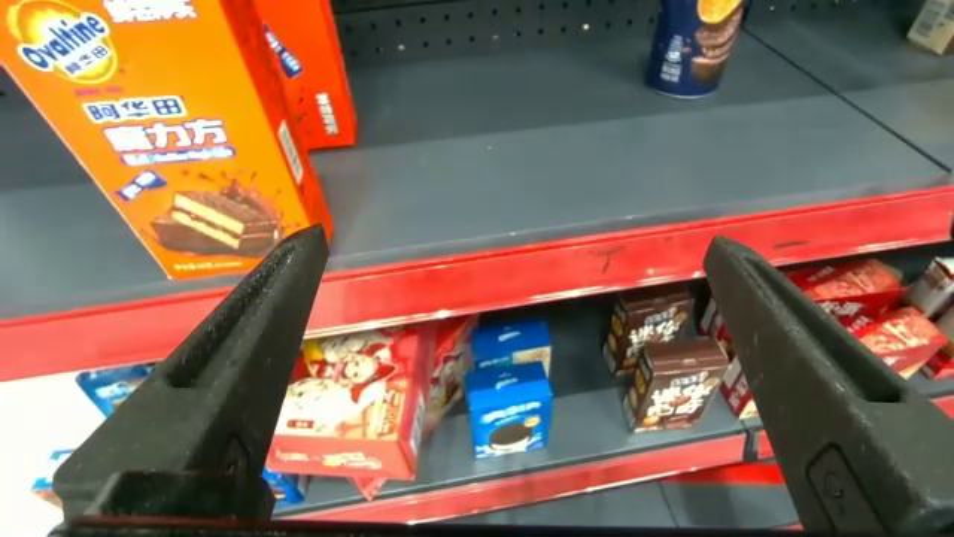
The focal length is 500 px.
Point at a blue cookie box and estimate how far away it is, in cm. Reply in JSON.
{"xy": [509, 390], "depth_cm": 56.7}
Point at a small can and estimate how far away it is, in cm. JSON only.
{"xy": [696, 27], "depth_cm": 39.5}
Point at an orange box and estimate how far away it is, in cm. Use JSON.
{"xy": [143, 73], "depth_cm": 21.3}
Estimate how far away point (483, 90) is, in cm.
45.5
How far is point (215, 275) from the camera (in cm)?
30.2
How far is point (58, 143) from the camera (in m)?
0.415
